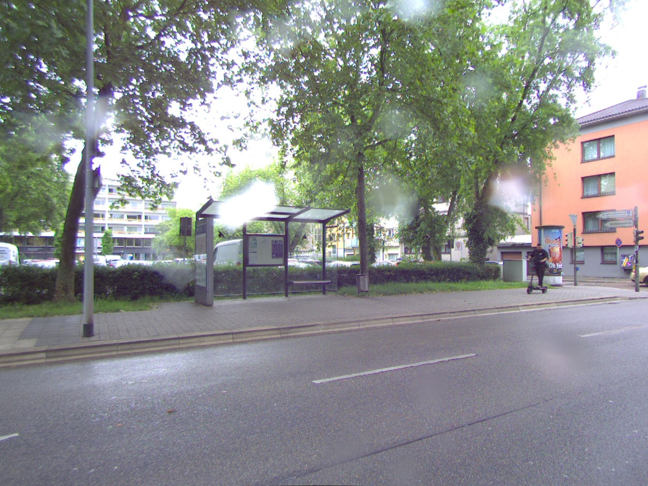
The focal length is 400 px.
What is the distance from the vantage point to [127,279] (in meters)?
12.6

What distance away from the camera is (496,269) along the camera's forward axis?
74.3 feet

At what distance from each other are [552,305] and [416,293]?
4167 mm

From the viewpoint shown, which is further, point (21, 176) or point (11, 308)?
point (21, 176)

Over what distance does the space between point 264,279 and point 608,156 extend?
29.9m

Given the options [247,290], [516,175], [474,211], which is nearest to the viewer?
[247,290]

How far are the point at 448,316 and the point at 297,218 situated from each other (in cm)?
606

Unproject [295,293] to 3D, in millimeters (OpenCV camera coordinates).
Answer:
(-960, 1632, 13443)

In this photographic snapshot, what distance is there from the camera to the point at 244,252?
12.8 meters

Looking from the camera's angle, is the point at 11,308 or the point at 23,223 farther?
the point at 23,223

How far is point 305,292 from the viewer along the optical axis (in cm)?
1371

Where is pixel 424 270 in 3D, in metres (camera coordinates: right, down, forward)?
(4.86, 1.29, 19.37)

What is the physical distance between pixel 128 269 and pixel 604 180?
34473 millimetres

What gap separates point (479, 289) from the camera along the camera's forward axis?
50.1 feet

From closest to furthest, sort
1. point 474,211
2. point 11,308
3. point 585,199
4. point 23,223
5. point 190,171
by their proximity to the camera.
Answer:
point 11,308, point 190,171, point 474,211, point 585,199, point 23,223

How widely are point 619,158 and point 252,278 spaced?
99.4ft

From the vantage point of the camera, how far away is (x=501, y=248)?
129 ft

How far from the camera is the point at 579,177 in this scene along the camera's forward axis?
3303cm

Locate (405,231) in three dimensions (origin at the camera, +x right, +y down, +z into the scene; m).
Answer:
(5.42, -0.75, 26.51)

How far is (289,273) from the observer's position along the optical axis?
15885mm

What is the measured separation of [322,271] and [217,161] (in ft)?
17.5

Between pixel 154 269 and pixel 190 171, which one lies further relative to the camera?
pixel 190 171

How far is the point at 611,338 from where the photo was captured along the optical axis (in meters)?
7.26
